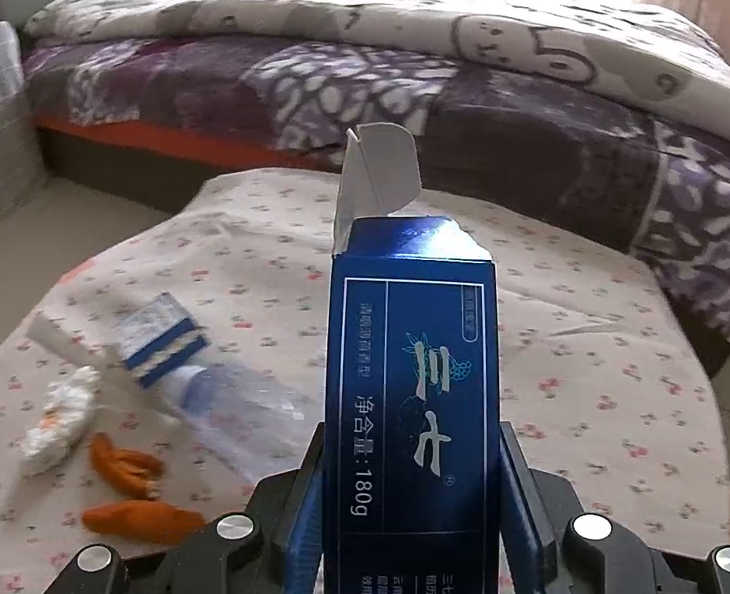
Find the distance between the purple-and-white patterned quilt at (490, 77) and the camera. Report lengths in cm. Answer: The depth is 57.2 cm.
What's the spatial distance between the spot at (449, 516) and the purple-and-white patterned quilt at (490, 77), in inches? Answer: Best guess: 23.7 in.
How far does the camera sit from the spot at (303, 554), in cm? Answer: 7.8 cm or so.
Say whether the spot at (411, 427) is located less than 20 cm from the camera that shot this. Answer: Yes.
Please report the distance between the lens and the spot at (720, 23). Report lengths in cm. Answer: Close to 152.3 cm.
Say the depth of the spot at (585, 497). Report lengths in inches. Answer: Roughly 10.2 in from the viewpoint.
